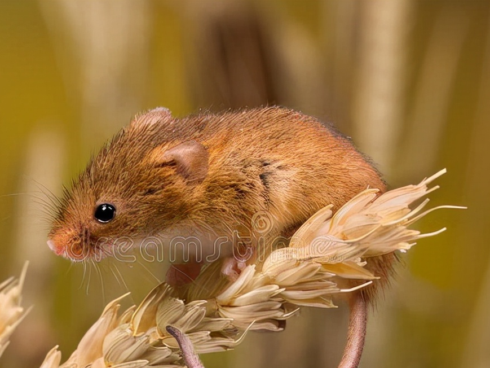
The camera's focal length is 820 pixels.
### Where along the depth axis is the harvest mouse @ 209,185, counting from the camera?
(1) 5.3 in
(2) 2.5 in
(1)

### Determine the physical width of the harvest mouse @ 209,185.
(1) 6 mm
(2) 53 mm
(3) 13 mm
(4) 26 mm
(4)

